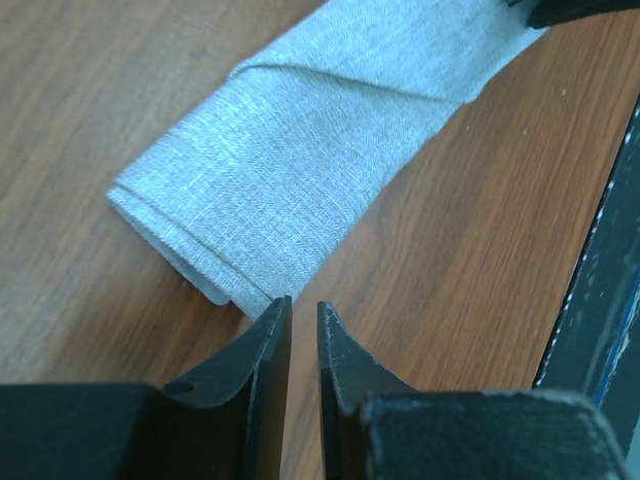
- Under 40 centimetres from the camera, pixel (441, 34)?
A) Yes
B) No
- A
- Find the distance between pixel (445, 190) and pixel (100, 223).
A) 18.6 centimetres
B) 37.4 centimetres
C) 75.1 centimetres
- A
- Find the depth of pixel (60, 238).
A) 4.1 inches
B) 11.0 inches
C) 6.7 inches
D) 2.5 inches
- C
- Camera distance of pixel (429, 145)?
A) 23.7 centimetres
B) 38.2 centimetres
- A
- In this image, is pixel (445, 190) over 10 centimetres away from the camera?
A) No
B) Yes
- B
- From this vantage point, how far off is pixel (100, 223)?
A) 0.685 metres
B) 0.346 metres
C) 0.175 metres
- C
